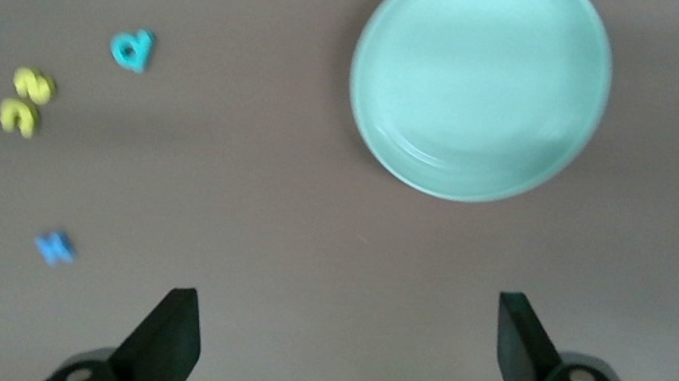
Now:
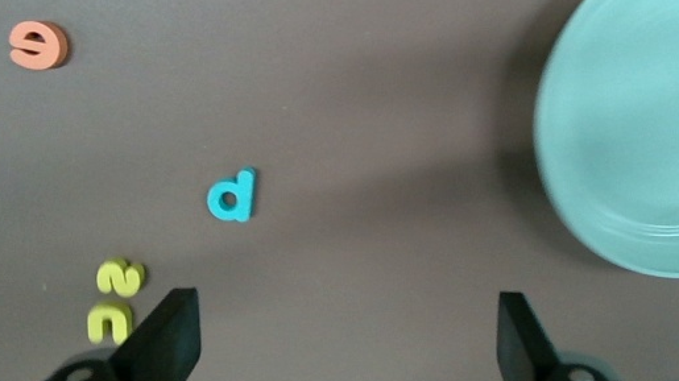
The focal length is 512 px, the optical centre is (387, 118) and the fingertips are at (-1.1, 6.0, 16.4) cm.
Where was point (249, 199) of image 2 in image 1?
[145, 56]
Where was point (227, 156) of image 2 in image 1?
[133, 17]
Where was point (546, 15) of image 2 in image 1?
out of view
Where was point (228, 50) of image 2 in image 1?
out of view
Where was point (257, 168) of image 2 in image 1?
[155, 33]
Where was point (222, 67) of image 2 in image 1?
out of view
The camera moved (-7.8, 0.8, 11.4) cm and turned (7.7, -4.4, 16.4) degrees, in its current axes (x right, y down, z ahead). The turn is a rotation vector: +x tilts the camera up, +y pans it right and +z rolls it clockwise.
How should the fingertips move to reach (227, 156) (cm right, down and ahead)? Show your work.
Same point in image 1: (133, 17)
Lens distortion: small
Corrected for the turn = (133, 17) rotated by (-7.7, 4.4, -16.4) degrees = (174, 155)
Disparity in x = 174 - 227 = -53 px
Pixels from centre = 174 - 387 = -213 px
Depth = (focal length * move right - pixels from centre * move ahead) / disparity = (512 * (-7.8) - (-213) * 11.4) / (-53) = (-3993.6 - (-2428.2)) / (-53) = -1565.4 / (-53) = 29.5 cm
Right of the camera = (x - centre x) * depth / focal length = (227 - 387) * 29.5 / 512 = -9.2 cm
Down from the camera = (y - centre y) * depth / focal length = (156 - 118) * 29.5 / 512 = 2.2 cm
From the fingertips = (right, down, depth) - fingertips = (-9.2, 2.2, 29.5) - (-1.1, 6.0, 16.4) = (-8.1, -3.8, 13.1) cm
Between the fingers? no
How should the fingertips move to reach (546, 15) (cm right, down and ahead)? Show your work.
Same point in image 1: out of view, so can't triangulate
Estimated depth: about 28.4 cm
Right of the camera = (x - centre x) * depth / focal length = (546 - 387) * 28.4 / 512 = 8.8 cm
Down from the camera = (y - centre y) * depth / focal length = (15 - 118) * 28.4 / 512 = -5.7 cm
From the fingertips = (right, down, depth) - fingertips = (8.8, -5.7, 28.4) - (-1.1, 6.0, 16.4) = (9.9, -11.7, 12.0) cm
Between the fingers? no
